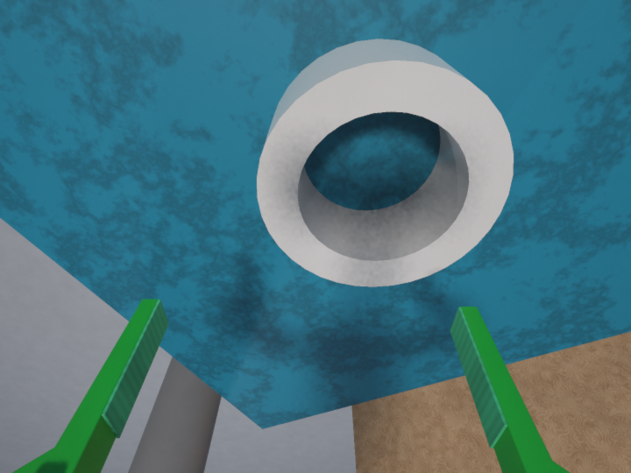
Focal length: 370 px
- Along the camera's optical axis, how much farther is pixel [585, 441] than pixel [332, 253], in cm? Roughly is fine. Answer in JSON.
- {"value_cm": 29}
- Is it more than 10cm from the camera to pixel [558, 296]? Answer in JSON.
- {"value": true}
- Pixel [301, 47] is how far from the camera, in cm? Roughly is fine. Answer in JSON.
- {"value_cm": 17}
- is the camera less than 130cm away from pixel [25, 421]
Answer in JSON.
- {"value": false}
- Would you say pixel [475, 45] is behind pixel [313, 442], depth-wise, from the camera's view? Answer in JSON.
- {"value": false}
